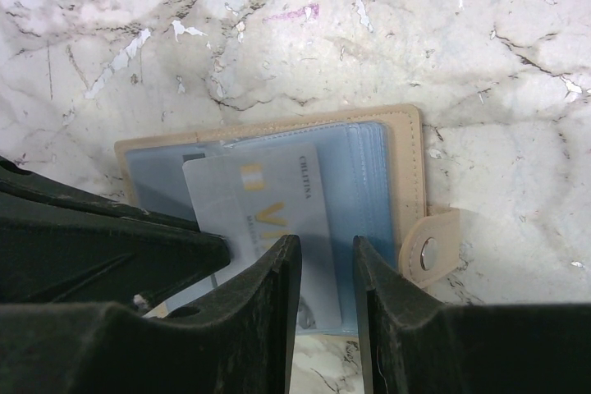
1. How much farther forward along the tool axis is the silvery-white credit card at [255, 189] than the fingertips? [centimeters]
1.8 centimeters
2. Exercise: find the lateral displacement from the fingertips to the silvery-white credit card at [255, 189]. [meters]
Left: 0.030 meters
